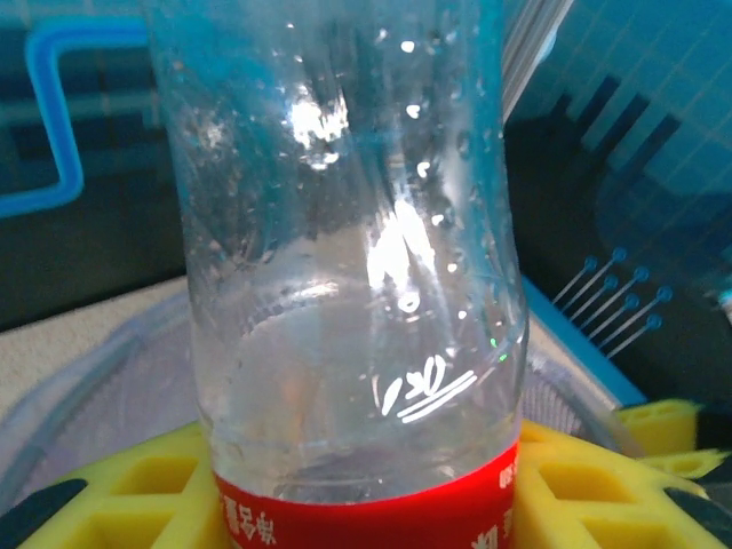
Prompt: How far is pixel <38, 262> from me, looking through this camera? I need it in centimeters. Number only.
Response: 41.6

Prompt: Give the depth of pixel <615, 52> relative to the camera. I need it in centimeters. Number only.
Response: 52.3

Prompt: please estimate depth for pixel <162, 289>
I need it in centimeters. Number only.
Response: 52.1

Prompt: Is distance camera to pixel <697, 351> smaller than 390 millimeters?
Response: No

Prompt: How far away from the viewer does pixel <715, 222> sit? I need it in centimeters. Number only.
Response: 50.2

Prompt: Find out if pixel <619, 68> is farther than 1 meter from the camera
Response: No

